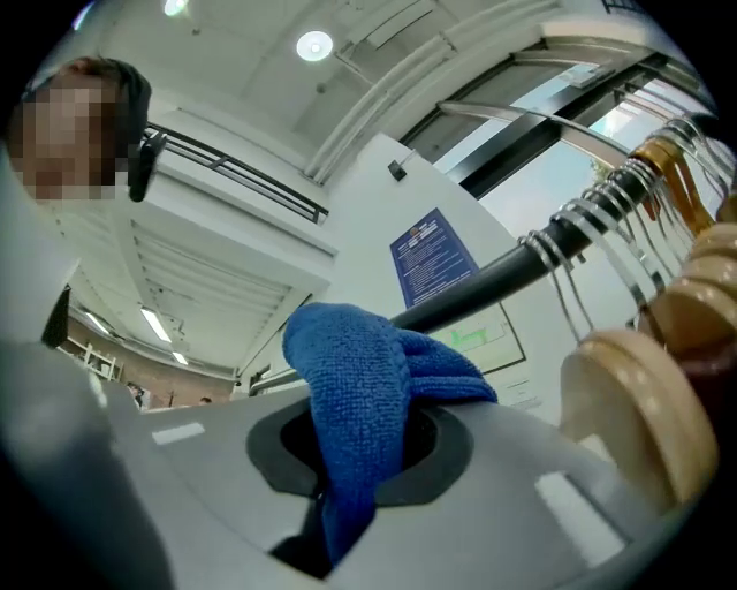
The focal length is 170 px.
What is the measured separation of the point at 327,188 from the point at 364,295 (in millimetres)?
2608

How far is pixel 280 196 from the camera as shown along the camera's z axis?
1725 millimetres

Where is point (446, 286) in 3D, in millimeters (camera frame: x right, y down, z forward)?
(262, -19, 556)

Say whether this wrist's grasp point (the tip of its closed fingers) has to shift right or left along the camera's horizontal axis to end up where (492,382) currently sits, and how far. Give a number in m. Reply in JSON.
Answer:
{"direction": "right", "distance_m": 0.321}

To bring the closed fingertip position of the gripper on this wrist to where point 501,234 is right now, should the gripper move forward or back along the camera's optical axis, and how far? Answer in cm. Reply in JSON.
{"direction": "forward", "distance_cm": 35.0}

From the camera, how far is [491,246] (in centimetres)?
47.3

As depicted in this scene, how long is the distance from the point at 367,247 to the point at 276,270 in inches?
26.76

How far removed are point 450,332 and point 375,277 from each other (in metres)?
0.49

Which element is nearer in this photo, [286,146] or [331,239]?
[331,239]

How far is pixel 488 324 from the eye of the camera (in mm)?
415

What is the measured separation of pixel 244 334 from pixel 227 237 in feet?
7.37

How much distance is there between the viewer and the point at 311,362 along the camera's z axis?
0.204ft

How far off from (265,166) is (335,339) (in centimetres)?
313.4

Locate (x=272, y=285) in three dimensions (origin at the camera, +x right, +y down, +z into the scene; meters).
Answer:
(-0.992, -0.071, 1.666)

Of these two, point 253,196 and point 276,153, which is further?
point 276,153

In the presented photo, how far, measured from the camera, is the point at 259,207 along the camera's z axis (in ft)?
3.43

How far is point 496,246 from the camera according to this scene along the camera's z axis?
458 mm

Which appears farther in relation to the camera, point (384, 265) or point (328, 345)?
point (384, 265)

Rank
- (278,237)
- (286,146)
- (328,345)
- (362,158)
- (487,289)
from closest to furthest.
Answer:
1. (328,345)
2. (487,289)
3. (278,237)
4. (362,158)
5. (286,146)

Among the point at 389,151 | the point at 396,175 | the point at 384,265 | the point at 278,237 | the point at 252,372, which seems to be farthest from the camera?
the point at 252,372

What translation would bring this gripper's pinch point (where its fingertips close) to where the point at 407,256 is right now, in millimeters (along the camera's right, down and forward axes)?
(179, -211, 646)

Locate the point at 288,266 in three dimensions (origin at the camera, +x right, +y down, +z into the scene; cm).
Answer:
(-56.0, -17.8, 115.1)

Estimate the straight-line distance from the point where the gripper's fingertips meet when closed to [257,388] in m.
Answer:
0.45

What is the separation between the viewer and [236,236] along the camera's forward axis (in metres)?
0.93

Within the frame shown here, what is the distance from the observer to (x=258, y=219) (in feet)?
3.62

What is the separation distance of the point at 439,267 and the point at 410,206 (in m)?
0.45

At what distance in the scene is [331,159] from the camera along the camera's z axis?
2314 mm
